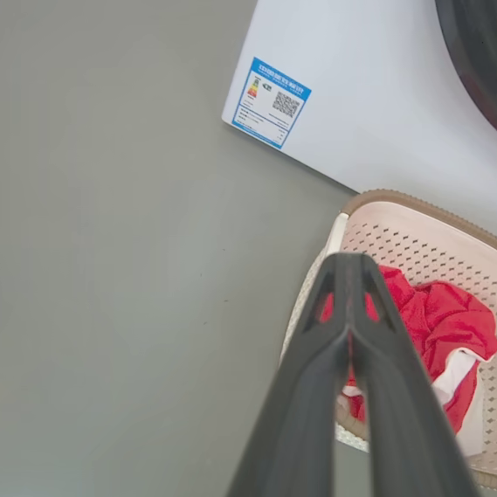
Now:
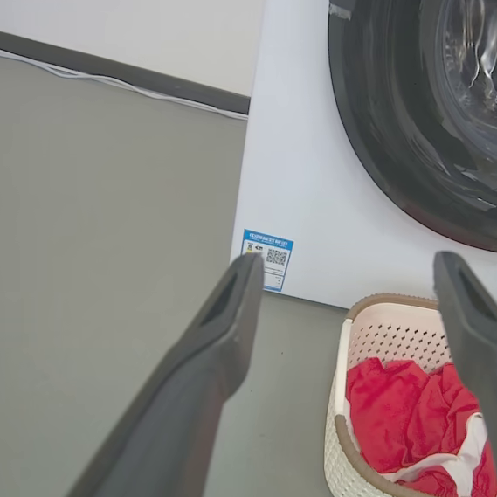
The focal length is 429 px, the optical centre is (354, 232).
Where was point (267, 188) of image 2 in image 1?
[295, 7]
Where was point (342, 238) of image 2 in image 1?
[372, 104]
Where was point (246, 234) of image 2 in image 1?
[255, 65]
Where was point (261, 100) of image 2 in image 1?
out of view
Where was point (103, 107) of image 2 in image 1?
out of view
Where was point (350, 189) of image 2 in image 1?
[404, 38]
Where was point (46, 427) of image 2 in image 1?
out of view
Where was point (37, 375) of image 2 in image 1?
out of view
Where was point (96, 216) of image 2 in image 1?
out of view
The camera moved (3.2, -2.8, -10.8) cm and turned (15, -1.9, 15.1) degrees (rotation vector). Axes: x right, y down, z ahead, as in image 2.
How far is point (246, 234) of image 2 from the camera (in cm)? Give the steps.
Same point in image 1: (255, 65)
Lens distortion: small
Without the rotation = (255, 65) rotated by (-15, 1.9, -15.1) degrees = (252, 212)
Disparity in y = 212 − 234 = -22 px
Pixels from centre = 212 − 232 = -20 px
Depth = (focal length × move down − pixels from centre × move ahead) / disparity = (429 × (-2.8) − (-20) × (-10.8)) / (-22) = (-1201.2 − 216) / (-22) = -1417.2 / (-22) = 64.4 cm
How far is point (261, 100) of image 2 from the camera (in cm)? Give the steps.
Same point in image 1: out of view, so can't triangulate
Depth ≈ 50.4 cm
